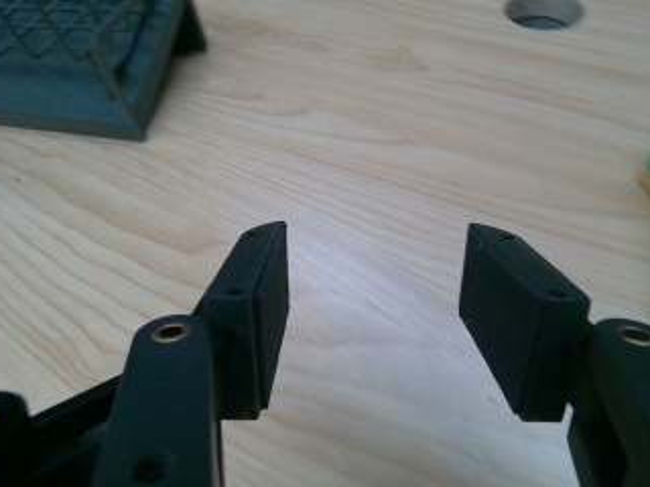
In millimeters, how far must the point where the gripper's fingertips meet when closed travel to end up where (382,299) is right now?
72

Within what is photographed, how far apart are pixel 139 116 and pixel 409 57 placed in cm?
16.5

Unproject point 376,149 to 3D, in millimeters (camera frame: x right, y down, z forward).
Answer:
(27, -49, 231)

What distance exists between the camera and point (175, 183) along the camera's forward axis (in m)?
0.235

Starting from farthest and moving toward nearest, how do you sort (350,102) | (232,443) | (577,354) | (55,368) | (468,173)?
(350,102)
(468,173)
(55,368)
(232,443)
(577,354)

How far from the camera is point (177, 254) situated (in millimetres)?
208

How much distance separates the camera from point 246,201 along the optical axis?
0.221 meters

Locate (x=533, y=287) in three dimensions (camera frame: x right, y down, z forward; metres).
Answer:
(0.036, 0.008, 0.076)

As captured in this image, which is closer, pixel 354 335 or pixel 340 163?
pixel 354 335

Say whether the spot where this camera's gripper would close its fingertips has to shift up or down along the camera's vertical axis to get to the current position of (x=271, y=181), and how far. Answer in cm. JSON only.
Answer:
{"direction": "up", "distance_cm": 3.8}

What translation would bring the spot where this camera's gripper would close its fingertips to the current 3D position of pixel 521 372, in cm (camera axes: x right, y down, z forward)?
(2.2, 1.7, -3.4)

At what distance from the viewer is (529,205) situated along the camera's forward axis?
0.199 m

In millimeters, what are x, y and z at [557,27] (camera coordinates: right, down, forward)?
(157, -146, 290)

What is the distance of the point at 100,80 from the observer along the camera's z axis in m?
0.257

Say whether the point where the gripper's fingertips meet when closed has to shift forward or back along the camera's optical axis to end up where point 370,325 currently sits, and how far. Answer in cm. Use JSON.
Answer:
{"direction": "forward", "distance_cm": 6.3}

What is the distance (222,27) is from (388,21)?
4.73 inches

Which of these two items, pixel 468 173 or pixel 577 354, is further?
pixel 468 173

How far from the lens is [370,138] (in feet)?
0.775

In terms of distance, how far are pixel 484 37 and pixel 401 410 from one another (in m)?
0.238

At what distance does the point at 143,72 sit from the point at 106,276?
0.400 feet

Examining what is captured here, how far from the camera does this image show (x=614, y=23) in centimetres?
26.9

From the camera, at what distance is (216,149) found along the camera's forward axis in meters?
0.247

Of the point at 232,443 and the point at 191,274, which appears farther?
the point at 191,274

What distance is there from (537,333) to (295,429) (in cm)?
10.8

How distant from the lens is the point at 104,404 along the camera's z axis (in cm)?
6.7

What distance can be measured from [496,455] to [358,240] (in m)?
0.100

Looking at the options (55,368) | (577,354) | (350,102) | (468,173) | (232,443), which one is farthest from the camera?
(350,102)
